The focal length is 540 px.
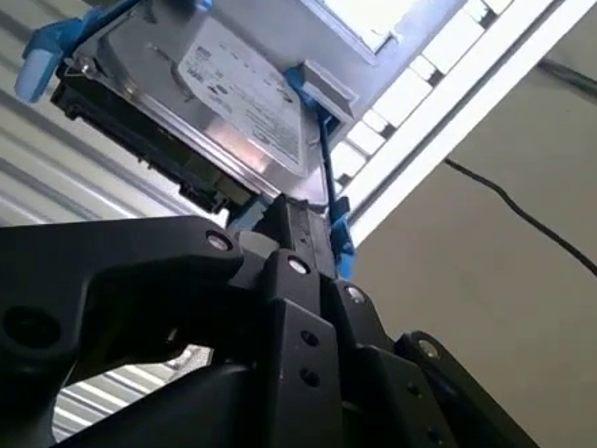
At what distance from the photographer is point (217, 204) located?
6.80 inches

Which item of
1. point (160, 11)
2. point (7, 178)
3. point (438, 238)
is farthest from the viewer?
point (438, 238)

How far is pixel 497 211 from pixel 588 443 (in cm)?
103.9

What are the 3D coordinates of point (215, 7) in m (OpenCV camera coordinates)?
(-0.043, -0.111, 0.280)

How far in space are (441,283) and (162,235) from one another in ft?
4.525

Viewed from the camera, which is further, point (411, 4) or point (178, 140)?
point (411, 4)

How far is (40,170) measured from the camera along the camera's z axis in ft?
1.070

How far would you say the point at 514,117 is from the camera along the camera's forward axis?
118.7cm

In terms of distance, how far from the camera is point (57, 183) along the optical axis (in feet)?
1.086

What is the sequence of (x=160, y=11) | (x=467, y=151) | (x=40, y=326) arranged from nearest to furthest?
(x=40, y=326) < (x=160, y=11) < (x=467, y=151)

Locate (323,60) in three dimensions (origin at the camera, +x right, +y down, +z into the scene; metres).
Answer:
(0.013, -0.088, 0.297)

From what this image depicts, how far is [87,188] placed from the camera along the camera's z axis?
1.095ft

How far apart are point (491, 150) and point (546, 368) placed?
2.543ft

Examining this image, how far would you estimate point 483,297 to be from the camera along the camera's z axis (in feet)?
4.778

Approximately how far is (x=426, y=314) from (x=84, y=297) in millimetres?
1459

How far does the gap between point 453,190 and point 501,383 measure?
718 mm

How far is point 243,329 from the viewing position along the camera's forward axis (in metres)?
0.109

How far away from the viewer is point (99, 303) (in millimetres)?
88

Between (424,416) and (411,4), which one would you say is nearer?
(424,416)

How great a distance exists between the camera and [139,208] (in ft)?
1.126

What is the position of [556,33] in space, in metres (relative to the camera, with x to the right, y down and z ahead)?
(0.141, -0.104, 0.303)

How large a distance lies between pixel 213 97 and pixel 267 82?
65 millimetres

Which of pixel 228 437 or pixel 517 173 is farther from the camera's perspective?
pixel 517 173
